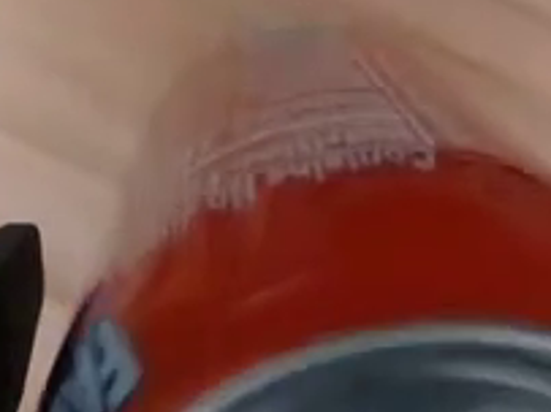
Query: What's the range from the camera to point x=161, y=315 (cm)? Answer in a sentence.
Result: From where the picture was taken, point x=161, y=315 is about 6.8 centimeters away.
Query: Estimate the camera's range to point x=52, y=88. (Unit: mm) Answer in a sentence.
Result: In camera coordinates, point x=52, y=88 has a depth of 178 millimeters.
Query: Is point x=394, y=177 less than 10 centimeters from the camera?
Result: yes
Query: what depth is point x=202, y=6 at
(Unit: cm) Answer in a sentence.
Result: The camera sees point x=202, y=6 at a depth of 17.3 centimeters.
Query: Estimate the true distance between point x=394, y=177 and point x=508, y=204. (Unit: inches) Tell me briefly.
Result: Straight-line distance, point x=394, y=177 to point x=508, y=204: 0.4 inches.
